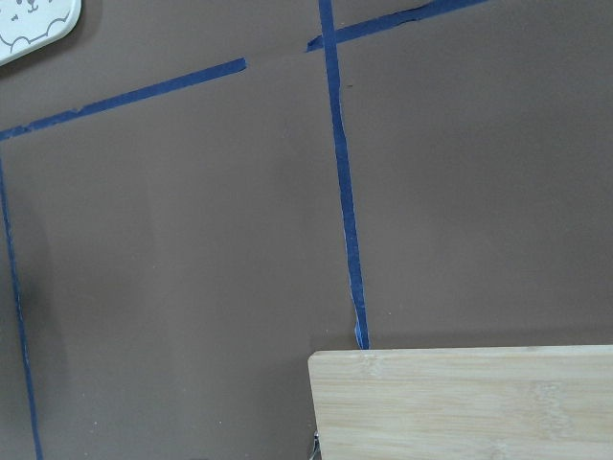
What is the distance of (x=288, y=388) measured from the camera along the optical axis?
14.47 inches

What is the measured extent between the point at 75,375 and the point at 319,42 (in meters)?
0.41

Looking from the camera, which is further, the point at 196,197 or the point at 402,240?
the point at 196,197

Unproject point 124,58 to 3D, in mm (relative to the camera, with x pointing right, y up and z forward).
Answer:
(-170, 157, 410)

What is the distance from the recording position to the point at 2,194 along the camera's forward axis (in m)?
0.49

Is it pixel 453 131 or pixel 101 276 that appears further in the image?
pixel 101 276

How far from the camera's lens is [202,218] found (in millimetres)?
390

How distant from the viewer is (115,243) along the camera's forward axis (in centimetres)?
43.2

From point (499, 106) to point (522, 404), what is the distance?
0.634ft

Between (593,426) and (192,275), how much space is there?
0.32 metres

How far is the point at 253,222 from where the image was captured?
37.0cm

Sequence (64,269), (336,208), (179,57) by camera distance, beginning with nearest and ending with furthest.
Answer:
(336,208) < (179,57) < (64,269)

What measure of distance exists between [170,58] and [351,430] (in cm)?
34.2

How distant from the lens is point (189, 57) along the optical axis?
38.2 cm

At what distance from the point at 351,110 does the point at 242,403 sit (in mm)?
263

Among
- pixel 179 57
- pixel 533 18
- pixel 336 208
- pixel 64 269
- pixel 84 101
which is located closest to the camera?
pixel 533 18

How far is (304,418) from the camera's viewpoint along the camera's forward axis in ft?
1.19

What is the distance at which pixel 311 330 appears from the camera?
0.36 meters

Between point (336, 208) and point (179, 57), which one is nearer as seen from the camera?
point (336, 208)

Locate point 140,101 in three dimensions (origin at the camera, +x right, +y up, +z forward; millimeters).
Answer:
(-153, 117, 406)

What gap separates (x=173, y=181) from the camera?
15.69 inches

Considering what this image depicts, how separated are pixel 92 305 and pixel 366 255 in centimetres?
29.3

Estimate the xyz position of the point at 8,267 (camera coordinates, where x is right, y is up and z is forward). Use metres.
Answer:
(-0.337, -0.044, 0.497)
